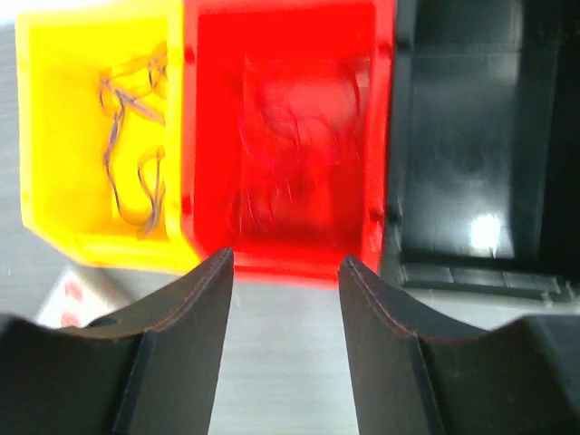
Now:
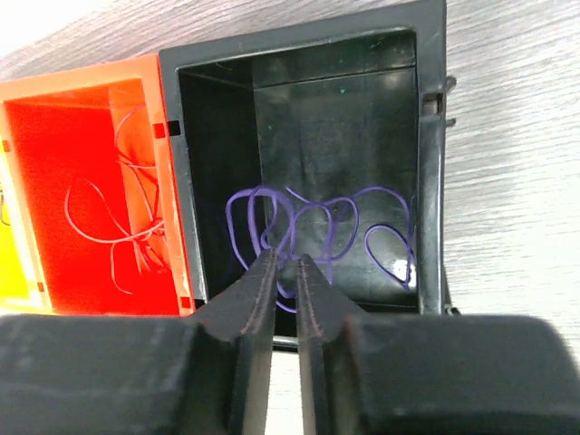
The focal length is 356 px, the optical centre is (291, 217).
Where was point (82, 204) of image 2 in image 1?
[221, 139]
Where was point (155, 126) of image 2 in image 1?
[380, 47]
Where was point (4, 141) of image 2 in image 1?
[187, 54]
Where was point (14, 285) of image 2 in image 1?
[91, 234]
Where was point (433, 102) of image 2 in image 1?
out of view
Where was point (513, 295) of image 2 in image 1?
out of view
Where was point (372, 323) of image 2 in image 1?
on the gripper
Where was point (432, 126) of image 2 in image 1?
out of view
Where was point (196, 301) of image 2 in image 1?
[388, 218]
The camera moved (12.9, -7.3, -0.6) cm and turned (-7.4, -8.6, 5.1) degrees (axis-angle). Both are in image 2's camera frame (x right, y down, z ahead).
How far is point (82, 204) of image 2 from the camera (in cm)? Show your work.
Match in image 1: (221, 139)
Lens distortion: small
Corrected for the turn = (221, 139) rotated by (7.4, 8.6, -5.1) degrees = (265, 96)
Parallax in x = 265 − 82 = 183 px
Pixels from centre = 265 − 291 = -26 px
Depth = (focal length × move right − pixels from centre × move ahead) / parallax = (356 × 12.9 − (-26) × (-0.6)) / 183 = (4592.4 − 15.6) / 183 = 4576.8 / 183 = 25.0 cm
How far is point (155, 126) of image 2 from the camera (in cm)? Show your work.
Match in image 1: (380, 47)
Lens distortion: small
Corrected for the turn = (380, 47) rotated by (7.4, 8.6, -5.1) degrees = (429, -35)
Parallax in x = 429 − 155 = 274 px
Pixels from centre = 429 − 291 = 138 px
Depth = (focal length × move right − pixels from centre × move ahead) / parallax = (356 × 12.9 − 138 × (-0.6)) / 274 = (4592.4 − (-82.8)) / 274 = 4675.2 / 274 = 17.1 cm
